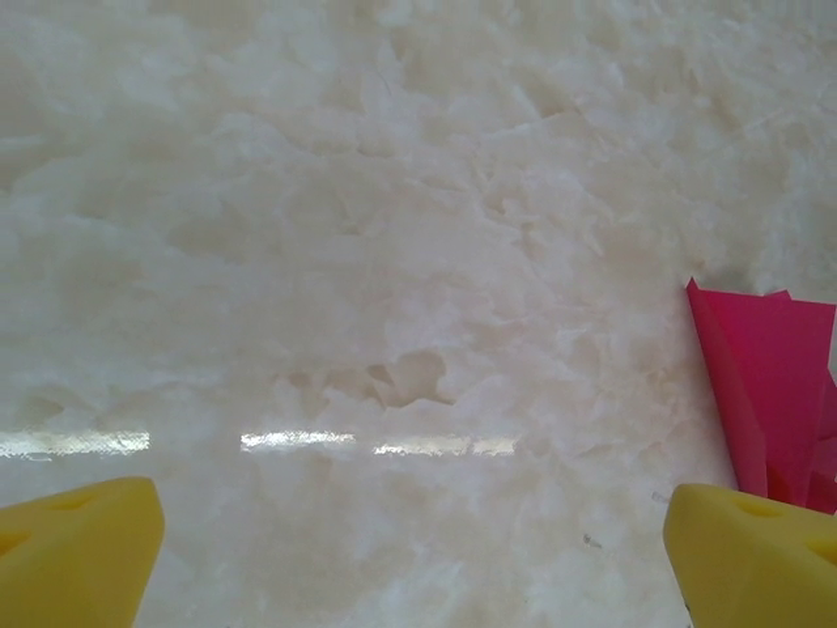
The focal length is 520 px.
**Would a 40 centimeters advance of the TCP along its approach vector fall short of the paper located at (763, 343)?
[A] No [B] Yes**
[A] No

**Need the left-right offset of the paper wrt the fingertips.
[A] 20.5 centimeters to the right [B] 20.5 centimeters to the left**
[A] 20.5 centimeters to the right

